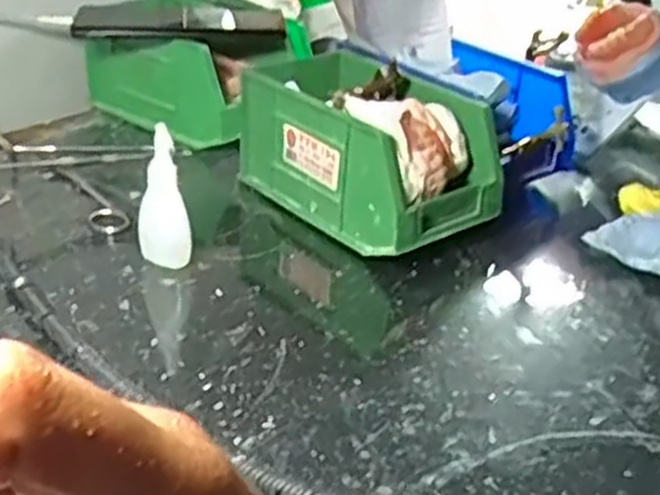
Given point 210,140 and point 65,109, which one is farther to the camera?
point 65,109

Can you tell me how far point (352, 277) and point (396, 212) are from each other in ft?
0.161

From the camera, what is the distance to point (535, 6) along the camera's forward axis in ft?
3.743

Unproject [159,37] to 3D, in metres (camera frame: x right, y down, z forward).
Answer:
(-0.130, -0.160, 0.639)

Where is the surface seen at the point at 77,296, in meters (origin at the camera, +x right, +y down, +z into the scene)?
(-0.145, 0.028, 0.481)

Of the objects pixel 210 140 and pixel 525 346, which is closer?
pixel 525 346

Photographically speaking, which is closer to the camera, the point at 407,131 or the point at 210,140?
the point at 407,131

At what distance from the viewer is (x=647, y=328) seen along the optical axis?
1.578ft

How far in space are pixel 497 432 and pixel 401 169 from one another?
178 mm

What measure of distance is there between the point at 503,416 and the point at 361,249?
16.6cm

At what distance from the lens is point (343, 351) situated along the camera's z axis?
1.471 feet

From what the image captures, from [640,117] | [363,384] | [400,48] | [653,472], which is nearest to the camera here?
[653,472]

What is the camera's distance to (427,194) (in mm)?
523

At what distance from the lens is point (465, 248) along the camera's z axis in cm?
54.7

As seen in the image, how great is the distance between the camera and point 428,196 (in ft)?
1.719

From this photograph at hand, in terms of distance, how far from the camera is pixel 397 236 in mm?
509

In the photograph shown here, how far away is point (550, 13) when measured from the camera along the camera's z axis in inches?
44.53

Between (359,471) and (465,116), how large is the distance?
27.8 centimetres

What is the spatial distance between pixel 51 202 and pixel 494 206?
0.302 metres

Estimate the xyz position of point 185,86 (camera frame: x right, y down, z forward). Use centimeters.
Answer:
(-11.3, -12.6, 65.8)

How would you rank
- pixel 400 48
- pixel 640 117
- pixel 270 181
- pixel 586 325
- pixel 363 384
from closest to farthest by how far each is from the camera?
pixel 363 384 < pixel 586 325 < pixel 270 181 < pixel 400 48 < pixel 640 117

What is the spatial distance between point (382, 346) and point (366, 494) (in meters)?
0.108

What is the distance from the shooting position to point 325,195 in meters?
0.557
